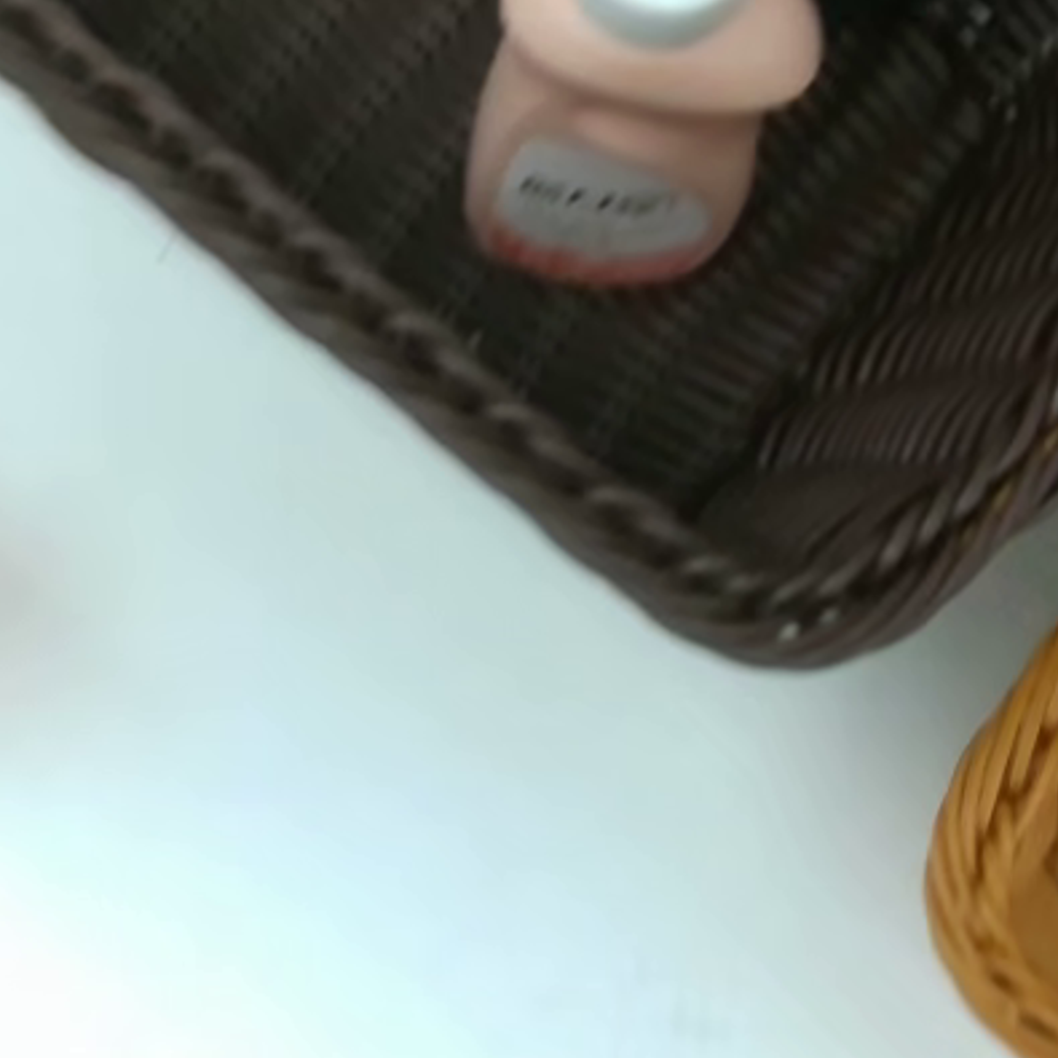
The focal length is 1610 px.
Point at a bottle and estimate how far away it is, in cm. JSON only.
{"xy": [654, 44], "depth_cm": 25.0}
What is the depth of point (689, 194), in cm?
29.4
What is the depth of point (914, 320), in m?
0.323
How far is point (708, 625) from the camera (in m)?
0.250
